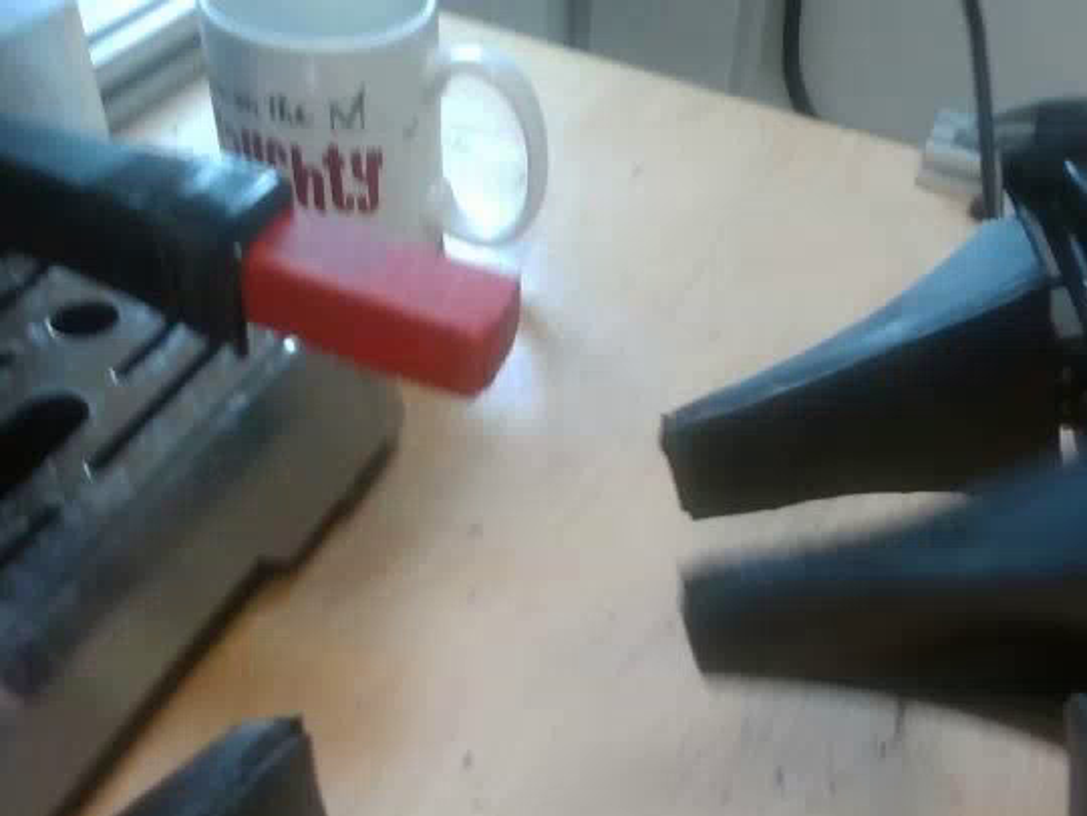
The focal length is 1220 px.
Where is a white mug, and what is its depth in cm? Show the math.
Pixel: (325, 85)
Endpoints: (216, 122), (542, 122)
Size in the image = 542 - 216 = 326 px
Actual size ≈ 11.3 cm
Depth = focal length * actual size / size in the image = 1220 * 11.3 / 326 = 42.3 cm
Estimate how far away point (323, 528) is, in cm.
37.7
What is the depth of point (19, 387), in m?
0.326
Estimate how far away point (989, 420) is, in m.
0.222
